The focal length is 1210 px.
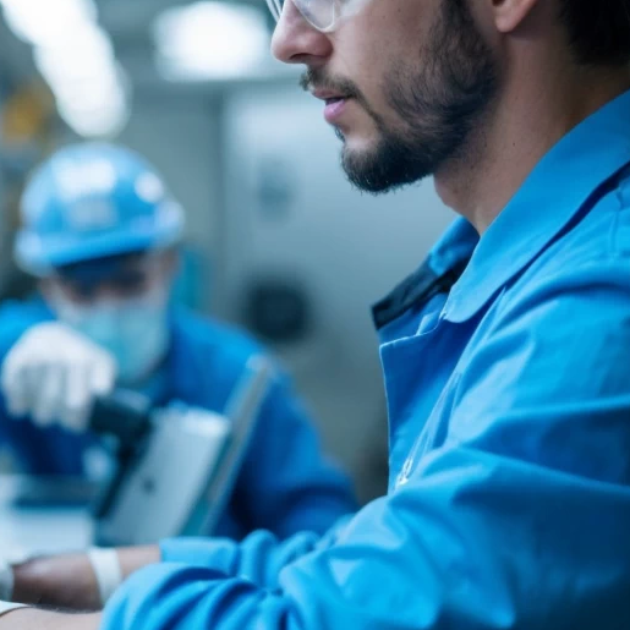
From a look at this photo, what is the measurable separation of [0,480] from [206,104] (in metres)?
6.06

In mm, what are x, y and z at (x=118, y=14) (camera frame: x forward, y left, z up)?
(7787, 1296, 1982)

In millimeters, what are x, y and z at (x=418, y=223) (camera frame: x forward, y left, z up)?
(3748, -320, 285)

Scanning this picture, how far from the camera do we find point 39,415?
202 cm

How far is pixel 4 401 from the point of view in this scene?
2743 mm

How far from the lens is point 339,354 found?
4316 millimetres

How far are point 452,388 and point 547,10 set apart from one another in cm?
35

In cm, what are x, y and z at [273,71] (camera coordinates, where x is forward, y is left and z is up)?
(741, 26, 151)

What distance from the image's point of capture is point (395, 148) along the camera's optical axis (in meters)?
1.07

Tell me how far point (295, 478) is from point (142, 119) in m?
7.26

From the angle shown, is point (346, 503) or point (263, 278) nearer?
point (346, 503)

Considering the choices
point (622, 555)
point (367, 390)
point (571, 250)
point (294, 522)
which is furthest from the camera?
point (367, 390)

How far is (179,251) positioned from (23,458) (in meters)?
0.60

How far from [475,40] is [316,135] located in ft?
11.7

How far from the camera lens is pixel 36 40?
7606 millimetres

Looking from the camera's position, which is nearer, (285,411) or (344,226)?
(285,411)

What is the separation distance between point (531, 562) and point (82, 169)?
1995 mm

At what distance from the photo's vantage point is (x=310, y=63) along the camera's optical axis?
111 centimetres

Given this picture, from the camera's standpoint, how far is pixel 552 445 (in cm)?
75

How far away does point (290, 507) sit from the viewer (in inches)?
82.7

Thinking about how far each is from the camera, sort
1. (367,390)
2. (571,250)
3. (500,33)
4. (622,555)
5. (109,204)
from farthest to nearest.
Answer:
(367,390)
(109,204)
(500,33)
(571,250)
(622,555)

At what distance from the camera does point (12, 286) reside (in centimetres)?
559
